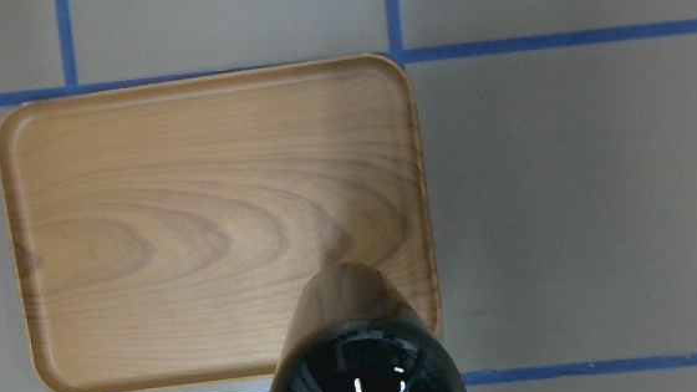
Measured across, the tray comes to 31.2 centimeters.
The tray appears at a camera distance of 43.1 centimeters.
